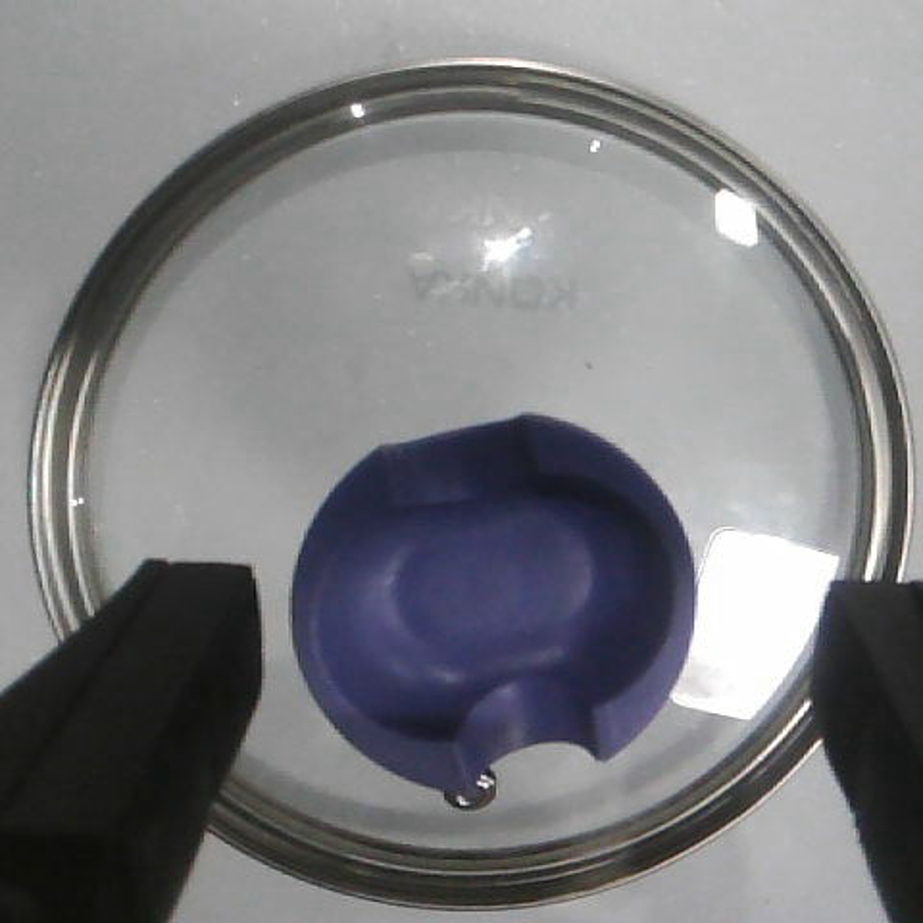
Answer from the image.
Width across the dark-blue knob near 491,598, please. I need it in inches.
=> 2.4 inches
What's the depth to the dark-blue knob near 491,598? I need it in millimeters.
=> 151 millimeters
